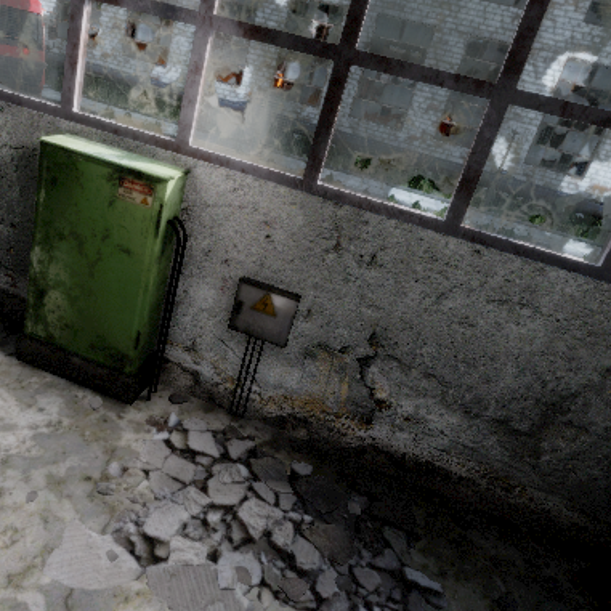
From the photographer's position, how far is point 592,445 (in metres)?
5.17

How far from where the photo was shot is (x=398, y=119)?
2890cm

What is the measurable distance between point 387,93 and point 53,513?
63.2 m

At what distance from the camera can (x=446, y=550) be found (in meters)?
5.05

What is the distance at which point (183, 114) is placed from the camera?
15.2 feet

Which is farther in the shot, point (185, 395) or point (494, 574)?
point (185, 395)

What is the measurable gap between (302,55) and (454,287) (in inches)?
2483

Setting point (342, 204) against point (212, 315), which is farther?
point (212, 315)

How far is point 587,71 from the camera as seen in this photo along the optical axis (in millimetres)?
32044

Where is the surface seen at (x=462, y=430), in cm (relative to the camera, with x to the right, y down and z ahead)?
(150, 117, 536)

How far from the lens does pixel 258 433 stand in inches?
222

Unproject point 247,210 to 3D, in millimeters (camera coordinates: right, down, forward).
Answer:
(-574, -933, 4851)

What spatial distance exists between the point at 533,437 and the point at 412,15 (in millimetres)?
24540

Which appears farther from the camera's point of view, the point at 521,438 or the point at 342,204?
the point at 521,438

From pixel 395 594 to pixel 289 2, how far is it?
2702 centimetres

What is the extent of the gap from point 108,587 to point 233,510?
115cm

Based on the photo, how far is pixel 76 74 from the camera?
4.65 metres

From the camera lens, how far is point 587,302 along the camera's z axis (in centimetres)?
465

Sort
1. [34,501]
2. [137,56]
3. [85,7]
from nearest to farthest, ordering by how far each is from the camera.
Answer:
[34,501], [85,7], [137,56]

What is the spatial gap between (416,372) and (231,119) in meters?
23.7

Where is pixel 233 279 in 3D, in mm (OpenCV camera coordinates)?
(-753, -284, 5167)

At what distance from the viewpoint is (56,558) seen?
381 centimetres

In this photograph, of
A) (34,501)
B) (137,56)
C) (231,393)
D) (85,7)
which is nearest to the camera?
(34,501)
